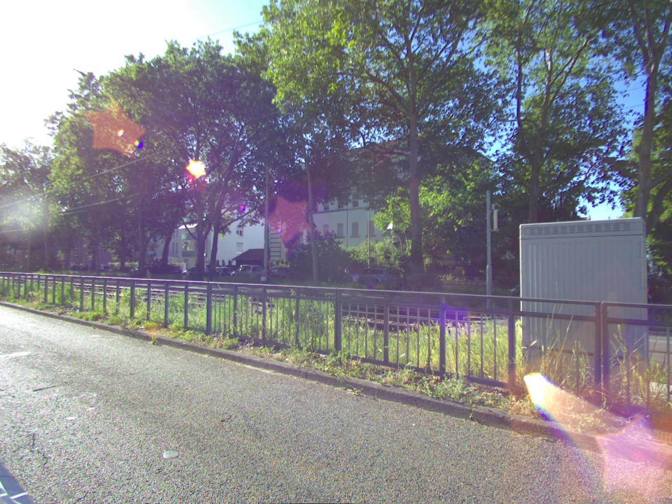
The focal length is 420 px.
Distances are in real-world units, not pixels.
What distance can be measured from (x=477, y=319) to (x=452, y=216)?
26.8 metres

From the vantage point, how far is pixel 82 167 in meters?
31.1

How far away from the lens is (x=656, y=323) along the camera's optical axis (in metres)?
3.42

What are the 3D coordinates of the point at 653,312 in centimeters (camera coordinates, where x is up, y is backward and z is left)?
(-49, -361, -264)

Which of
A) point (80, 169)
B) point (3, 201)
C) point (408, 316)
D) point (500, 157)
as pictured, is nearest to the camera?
point (408, 316)

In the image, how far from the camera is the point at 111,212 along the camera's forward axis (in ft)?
166

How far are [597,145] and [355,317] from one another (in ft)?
56.6

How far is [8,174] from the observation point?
2231 inches

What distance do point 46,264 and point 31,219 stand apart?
12.0m

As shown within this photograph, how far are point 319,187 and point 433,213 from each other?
10595 millimetres

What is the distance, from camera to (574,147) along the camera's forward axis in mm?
21380

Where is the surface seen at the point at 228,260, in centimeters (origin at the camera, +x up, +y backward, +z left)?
(-145, -7107, 1842)

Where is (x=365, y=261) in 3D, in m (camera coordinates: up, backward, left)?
(-1.12, -49.22, -3.48)

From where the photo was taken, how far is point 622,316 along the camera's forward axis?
356cm

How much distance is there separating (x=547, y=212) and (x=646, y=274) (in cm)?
4508

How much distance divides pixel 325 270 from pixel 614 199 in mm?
16973

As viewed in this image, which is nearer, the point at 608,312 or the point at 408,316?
the point at 608,312

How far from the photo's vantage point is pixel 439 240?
4045 centimetres

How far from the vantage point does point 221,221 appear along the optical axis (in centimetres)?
5003

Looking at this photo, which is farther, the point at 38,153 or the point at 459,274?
the point at 38,153

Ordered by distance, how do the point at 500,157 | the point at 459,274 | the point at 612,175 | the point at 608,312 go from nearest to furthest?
the point at 608,312
the point at 612,175
the point at 500,157
the point at 459,274

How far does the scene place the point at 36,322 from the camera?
999 cm

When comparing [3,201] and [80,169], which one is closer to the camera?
[80,169]
